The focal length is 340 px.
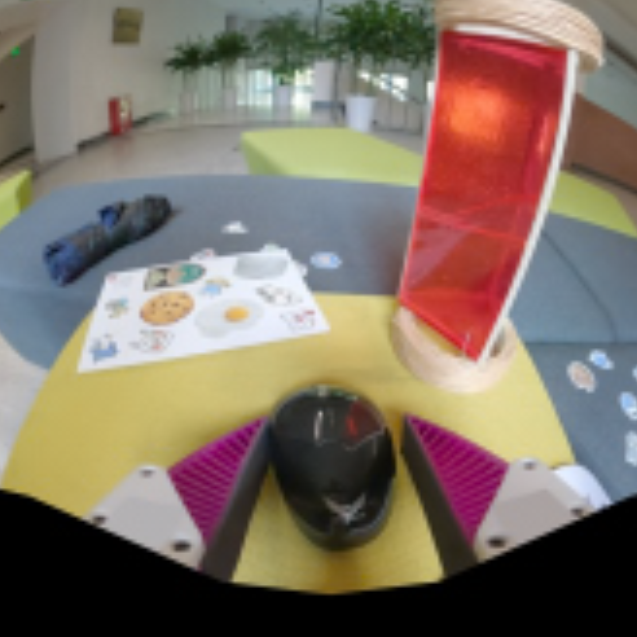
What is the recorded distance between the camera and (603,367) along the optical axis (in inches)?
11.83

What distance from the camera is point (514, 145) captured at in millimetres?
140

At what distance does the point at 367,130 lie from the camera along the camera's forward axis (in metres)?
3.357

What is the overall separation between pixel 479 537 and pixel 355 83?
502.3 centimetres

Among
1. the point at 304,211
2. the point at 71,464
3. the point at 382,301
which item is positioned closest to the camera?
the point at 71,464

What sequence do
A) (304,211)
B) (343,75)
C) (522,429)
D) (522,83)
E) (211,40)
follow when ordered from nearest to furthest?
(522,83) < (522,429) < (304,211) < (343,75) < (211,40)

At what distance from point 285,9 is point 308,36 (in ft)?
3.279

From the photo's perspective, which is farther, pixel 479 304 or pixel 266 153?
pixel 266 153

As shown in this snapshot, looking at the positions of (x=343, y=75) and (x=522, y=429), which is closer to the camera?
(x=522, y=429)

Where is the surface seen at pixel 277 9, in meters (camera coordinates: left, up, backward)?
(0.835, 5.607, -4.222)

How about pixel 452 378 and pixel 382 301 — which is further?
pixel 382 301

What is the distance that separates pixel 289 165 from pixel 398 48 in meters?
3.269

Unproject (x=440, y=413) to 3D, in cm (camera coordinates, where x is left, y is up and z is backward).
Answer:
(-8.4, -6.8, -22.0)

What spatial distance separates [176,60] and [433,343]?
22.527 feet

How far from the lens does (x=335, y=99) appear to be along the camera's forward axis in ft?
13.586

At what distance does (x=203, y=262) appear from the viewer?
1.181 feet

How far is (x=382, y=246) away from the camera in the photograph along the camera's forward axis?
0.491 meters

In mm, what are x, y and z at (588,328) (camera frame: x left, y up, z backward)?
(-386, -25, -372)

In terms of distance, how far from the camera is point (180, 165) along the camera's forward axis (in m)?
2.297

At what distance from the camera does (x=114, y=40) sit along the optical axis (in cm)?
297.9

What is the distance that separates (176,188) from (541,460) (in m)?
0.788

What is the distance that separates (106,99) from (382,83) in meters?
4.105

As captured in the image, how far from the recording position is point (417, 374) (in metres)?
0.245
